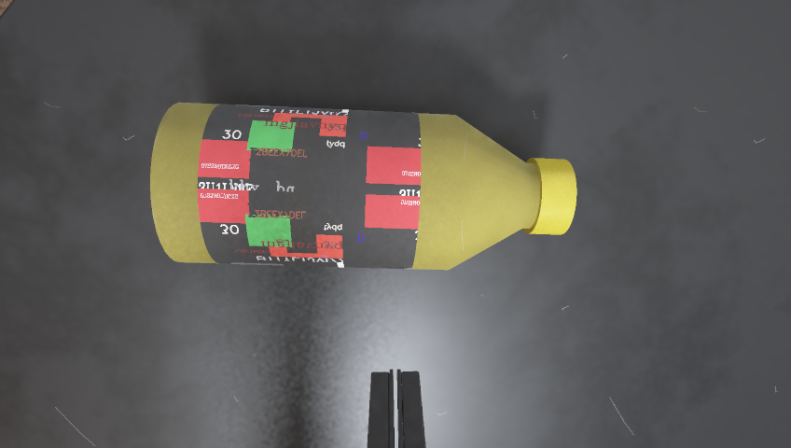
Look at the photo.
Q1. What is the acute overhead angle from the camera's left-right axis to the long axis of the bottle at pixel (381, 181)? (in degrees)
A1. 3°

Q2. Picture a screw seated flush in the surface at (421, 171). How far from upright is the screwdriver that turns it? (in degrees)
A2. 24°

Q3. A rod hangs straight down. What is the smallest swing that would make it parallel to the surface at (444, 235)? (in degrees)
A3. 73°

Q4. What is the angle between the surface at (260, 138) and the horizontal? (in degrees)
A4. 43°

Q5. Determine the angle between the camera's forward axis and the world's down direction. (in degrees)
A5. 15°

